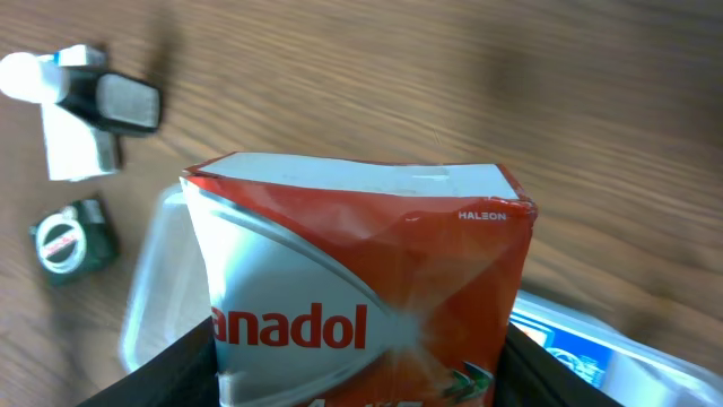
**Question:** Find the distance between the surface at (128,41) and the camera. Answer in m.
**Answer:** 0.354 m.

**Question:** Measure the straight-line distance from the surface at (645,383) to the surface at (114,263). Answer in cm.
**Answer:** 45.8 cm.

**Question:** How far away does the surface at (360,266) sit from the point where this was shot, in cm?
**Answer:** 6.6 cm.

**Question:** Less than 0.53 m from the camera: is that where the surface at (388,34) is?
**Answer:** Yes.

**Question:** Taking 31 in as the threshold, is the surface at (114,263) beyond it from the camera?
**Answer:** No.

